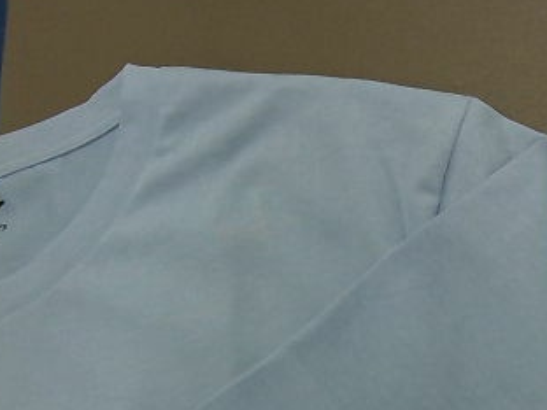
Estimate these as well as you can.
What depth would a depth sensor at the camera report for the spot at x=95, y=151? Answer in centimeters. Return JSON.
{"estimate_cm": 38.6}
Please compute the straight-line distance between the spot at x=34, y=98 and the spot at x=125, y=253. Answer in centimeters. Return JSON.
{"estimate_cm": 10.9}
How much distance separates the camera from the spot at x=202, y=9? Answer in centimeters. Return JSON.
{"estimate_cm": 40.1}
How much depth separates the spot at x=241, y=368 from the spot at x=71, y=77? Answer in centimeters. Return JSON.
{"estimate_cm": 10.6}
